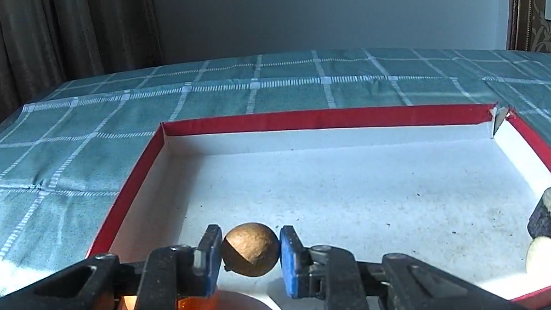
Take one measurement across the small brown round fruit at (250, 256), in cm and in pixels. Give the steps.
Real size ≈ 2.2 cm
Endpoints: (250, 222), (250, 277)
Size in the image = 277 - 222 = 55 px
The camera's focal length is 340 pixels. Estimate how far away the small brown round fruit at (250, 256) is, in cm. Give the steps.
Distance = focal length · real size / size in the image = 340 · 2.2 / 55 = 13.6 cm
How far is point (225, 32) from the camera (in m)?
1.15
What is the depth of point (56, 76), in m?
0.79
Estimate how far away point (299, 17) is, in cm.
105.0
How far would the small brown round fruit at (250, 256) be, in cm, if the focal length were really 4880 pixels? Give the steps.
Distance = focal length · real size / size in the image = 4880 · 2.2 / 55 = 195.2 cm
